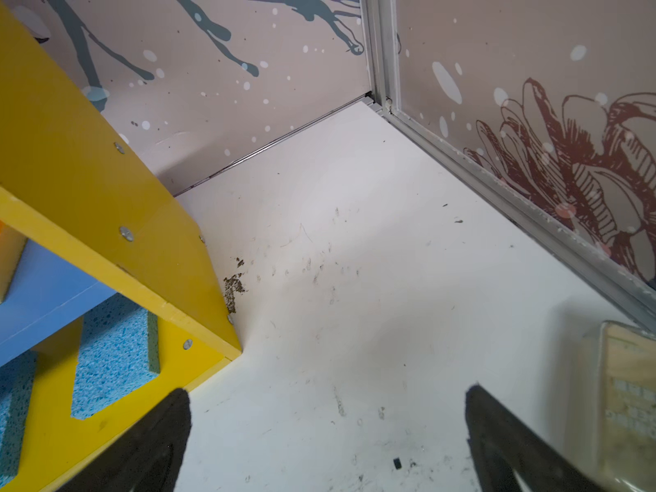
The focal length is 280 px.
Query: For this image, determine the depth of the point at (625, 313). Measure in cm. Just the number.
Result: 21.1
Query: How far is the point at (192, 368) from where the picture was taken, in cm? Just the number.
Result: 25.5
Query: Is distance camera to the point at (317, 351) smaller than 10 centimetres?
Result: no
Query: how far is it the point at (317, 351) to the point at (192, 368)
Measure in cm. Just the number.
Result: 11.6
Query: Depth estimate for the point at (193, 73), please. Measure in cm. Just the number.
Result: 39.1
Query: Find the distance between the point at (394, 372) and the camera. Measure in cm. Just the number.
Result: 22.4
